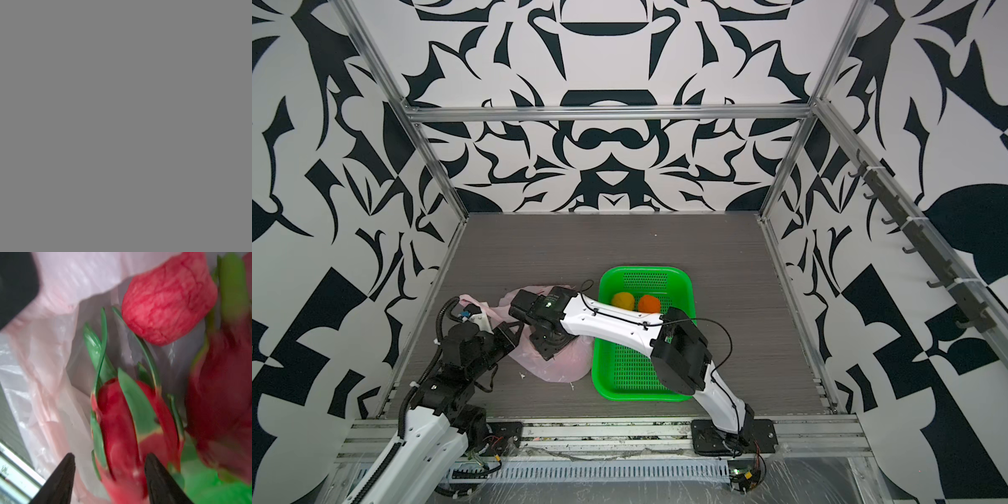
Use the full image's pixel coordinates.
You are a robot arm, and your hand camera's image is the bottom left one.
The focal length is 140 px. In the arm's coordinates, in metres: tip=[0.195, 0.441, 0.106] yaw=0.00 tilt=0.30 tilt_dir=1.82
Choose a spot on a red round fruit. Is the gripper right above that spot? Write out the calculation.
Red round fruit: at (166, 299)
Where the gripper would land: (115, 459)
Error right in the image ~ 0.031 m
Error up in the image ~ 0.098 m
Image right, in the arm's axes = (cos(yaw), sin(yaw)) = (cos(0.00), sin(0.00)) = (1.000, 0.000)
Image up, in the arm's axes = (-sin(yaw), cos(yaw)) = (0.000, 1.000)
Move = error right * image right + error up * image up = 0.031 * (1.000, 0.000) + 0.098 * (0.000, 1.000) = (0.031, 0.098) m
Target = tip + move = (0.195, 0.441) + (0.031, 0.098) = (0.226, 0.539) m
Distance to move = sqrt(0.031**2 + 0.098**2) = 0.103 m
Lined up (within 0.02 m)? 0.103 >= 0.02, so no
